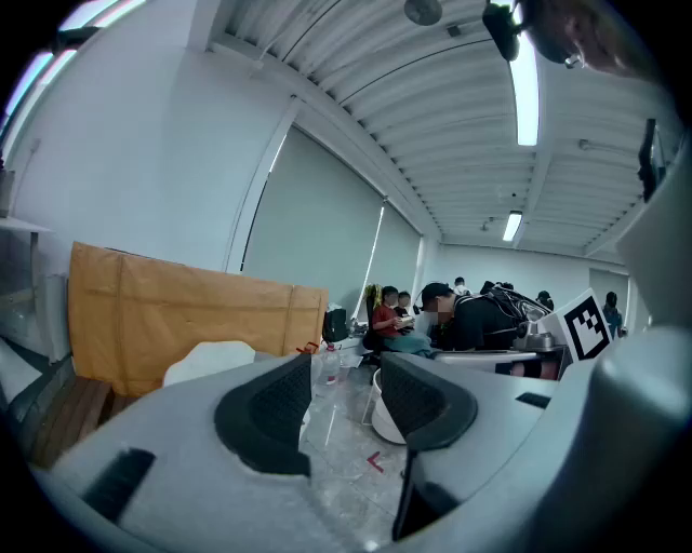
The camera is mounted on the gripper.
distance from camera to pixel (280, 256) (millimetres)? 1407
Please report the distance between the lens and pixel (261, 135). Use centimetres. 96.9
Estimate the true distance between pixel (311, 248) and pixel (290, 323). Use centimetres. 75.8
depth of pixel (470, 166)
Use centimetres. 155.9
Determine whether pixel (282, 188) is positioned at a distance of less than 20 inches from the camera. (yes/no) No
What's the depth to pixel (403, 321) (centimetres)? 191.5
